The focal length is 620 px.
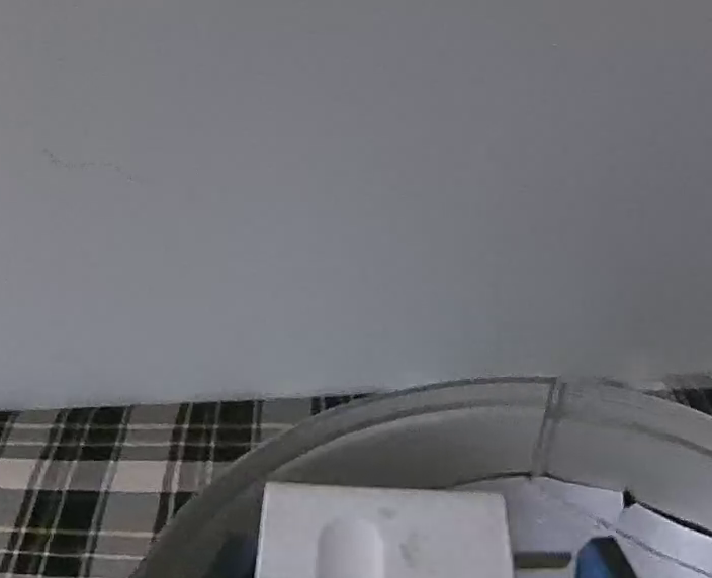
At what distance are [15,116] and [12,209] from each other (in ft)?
0.15

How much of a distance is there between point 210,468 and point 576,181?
0.22 m

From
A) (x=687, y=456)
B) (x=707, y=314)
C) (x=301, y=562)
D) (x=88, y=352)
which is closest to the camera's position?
(x=301, y=562)

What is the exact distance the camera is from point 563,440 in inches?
9.38

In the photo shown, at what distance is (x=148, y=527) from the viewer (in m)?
0.24

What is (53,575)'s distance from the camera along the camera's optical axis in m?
0.21

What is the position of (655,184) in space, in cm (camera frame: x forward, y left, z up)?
(28.3, -14.8, 5.7)

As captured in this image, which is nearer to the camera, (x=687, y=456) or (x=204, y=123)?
(x=687, y=456)

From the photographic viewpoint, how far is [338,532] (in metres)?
0.10

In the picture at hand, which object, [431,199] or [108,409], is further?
[108,409]

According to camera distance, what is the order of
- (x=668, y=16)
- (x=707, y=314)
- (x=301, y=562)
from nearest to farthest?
(x=301, y=562) < (x=668, y=16) < (x=707, y=314)

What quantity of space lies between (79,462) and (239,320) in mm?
106

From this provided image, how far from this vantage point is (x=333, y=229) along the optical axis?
28.3 centimetres

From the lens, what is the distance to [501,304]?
0.31 m

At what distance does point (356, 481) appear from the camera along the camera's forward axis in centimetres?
22.3

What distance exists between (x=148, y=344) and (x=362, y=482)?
5.46 inches

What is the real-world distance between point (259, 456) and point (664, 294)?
0.24 metres

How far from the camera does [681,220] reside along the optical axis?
29.5cm

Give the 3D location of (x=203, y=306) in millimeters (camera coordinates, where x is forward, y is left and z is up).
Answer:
(294, 74, -7)

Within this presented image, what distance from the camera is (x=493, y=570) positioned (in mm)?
98

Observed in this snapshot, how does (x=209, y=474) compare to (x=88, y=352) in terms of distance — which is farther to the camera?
(x=88, y=352)

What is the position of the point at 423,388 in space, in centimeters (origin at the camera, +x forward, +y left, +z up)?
(22.3, -2.4, -3.6)

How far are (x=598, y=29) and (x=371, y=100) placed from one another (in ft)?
0.35
